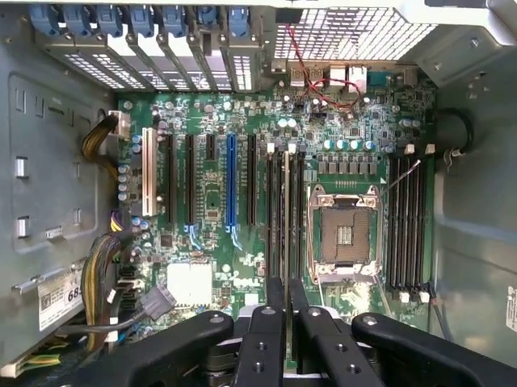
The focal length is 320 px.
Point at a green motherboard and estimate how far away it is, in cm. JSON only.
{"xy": [198, 246], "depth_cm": 31.3}
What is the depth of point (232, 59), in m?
0.232
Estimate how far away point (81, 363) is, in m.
0.266
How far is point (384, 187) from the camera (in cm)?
32.3
